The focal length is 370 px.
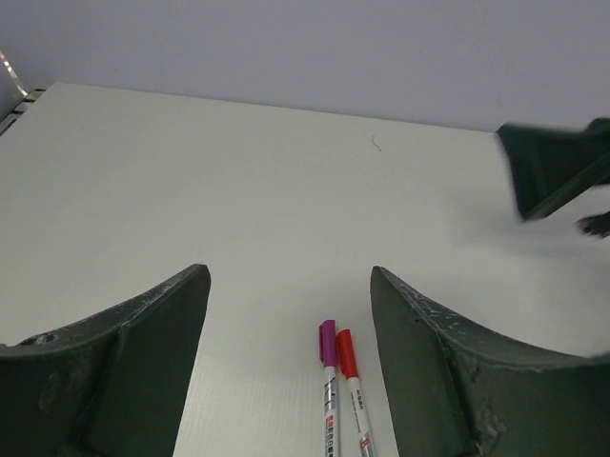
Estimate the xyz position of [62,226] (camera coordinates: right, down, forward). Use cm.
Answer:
(-25.4, -0.5, 38.8)

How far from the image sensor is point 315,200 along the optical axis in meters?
0.435

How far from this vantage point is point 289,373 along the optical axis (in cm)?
31.2

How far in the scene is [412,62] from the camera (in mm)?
469

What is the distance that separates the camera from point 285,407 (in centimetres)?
29.5

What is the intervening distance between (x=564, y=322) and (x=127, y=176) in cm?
49.4

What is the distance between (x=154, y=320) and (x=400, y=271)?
0.320 m

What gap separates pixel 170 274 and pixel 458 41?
0.422 m

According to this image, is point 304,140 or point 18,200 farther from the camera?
point 304,140

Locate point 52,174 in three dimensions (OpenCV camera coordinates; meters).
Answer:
(-0.294, -0.066, 0.432)

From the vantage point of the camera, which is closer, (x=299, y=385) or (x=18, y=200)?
(x=299, y=385)

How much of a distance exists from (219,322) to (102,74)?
421 millimetres

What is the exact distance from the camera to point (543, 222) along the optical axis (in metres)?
0.439

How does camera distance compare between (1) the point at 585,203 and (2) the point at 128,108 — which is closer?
(1) the point at 585,203

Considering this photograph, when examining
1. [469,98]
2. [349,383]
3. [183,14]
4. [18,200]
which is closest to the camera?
[349,383]

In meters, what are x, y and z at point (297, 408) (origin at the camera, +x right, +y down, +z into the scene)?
(-0.005, 0.142, 0.295)

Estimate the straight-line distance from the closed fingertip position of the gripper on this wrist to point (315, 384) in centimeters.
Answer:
19.2

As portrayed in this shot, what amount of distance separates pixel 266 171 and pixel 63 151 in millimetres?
253

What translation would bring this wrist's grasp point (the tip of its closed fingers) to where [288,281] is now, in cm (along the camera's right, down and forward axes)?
(-1.6, 3.1, 21.7)

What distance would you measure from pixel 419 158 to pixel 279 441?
0.375 metres

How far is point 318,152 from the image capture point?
0.487 metres

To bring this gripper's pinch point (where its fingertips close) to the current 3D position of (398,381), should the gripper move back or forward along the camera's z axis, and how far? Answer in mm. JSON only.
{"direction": "back", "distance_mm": 48}

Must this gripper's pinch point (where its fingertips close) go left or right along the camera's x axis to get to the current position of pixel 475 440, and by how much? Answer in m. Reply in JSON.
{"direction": "right", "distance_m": 0.028}

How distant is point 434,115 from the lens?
527 mm

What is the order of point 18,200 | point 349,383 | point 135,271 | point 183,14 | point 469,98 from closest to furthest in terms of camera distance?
point 349,383 → point 135,271 → point 18,200 → point 183,14 → point 469,98

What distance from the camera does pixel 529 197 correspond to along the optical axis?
25.0 cm

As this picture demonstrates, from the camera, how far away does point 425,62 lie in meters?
0.467
